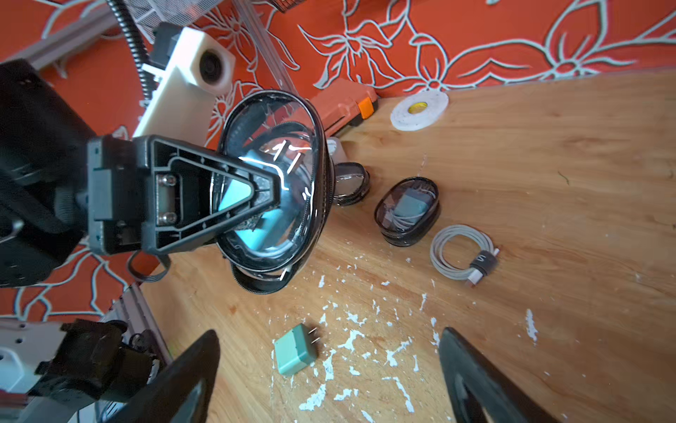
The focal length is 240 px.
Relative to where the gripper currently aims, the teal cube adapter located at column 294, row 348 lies 47 millimeters left and 195 millimeters down.
